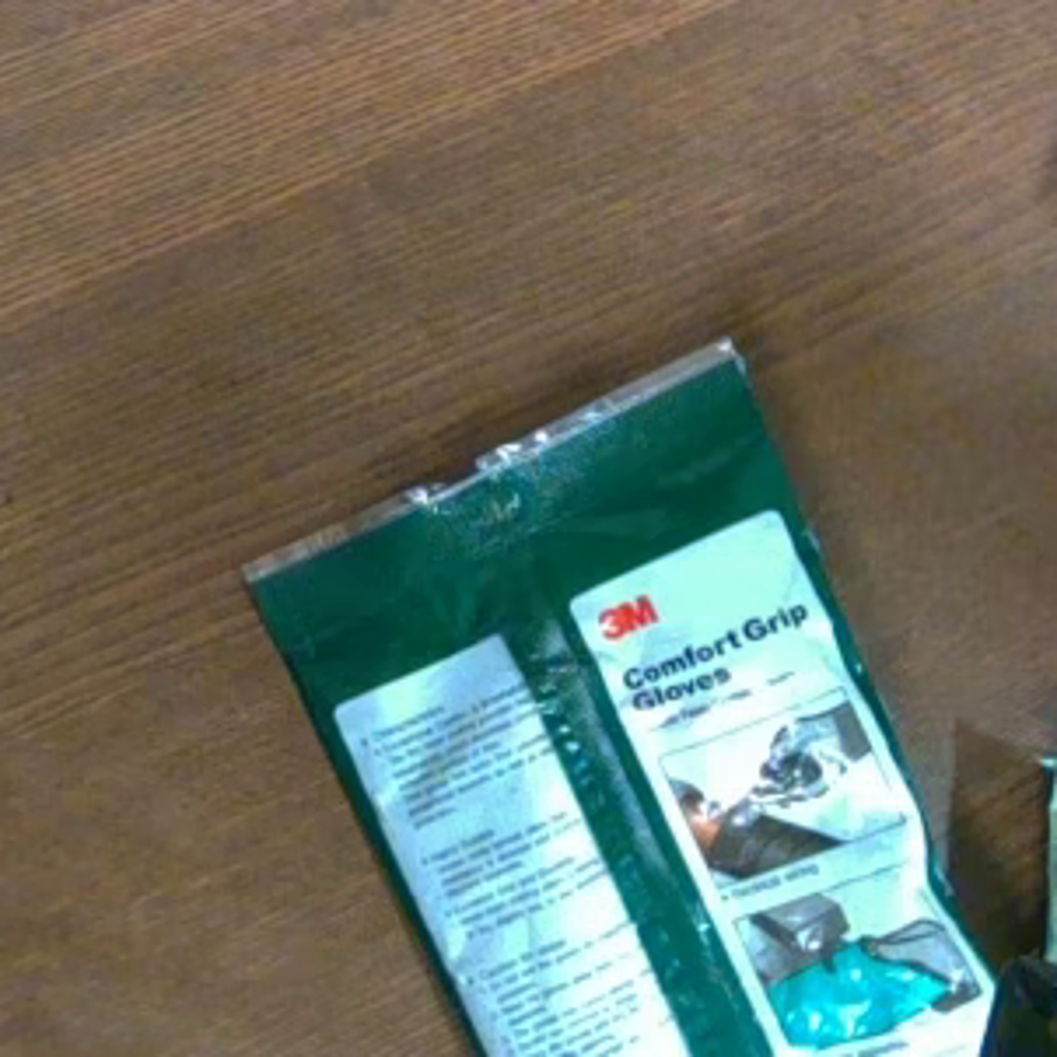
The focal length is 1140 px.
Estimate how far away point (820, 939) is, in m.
0.298
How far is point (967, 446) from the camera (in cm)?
33.1
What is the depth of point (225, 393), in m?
0.315
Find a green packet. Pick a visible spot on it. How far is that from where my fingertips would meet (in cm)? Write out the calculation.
Where the fingertips would meet: at (419, 1032), depth ~ 9.5 cm
Green packet: at (561, 642), depth ~ 30.2 cm
Forward = object depth - fingertip depth = 30.2 - 9.5 = 20.7 cm
Right of the fingertips ~ 3.6 cm
Down from the fingertips ~ -3.1 cm
Straight-line distance = sqrt(forward**2 + right**2 + down**2) = sqrt(20.7**2 + 3.6**2 + (-3.1)**2) = 21.2 cm
